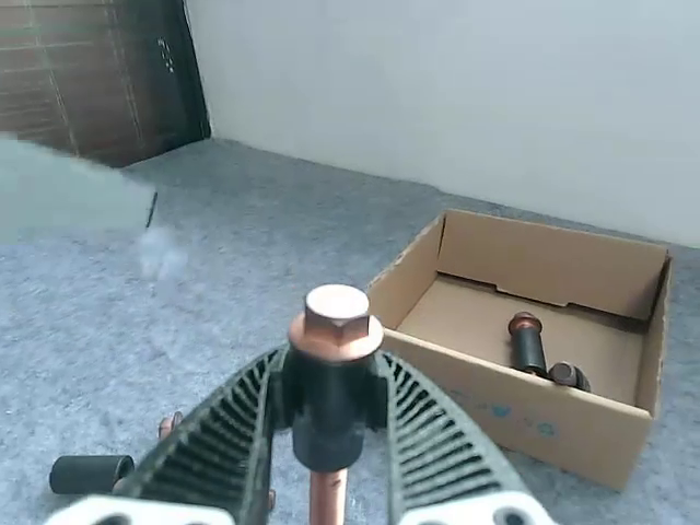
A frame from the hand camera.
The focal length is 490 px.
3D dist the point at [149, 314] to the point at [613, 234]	16 inches
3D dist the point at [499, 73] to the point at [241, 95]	15 inches
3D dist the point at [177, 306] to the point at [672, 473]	13 inches
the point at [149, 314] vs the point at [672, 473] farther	The point at [149, 314]
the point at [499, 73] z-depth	18 inches
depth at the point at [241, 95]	27 inches
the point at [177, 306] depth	15 inches
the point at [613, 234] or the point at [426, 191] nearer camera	The point at [613, 234]
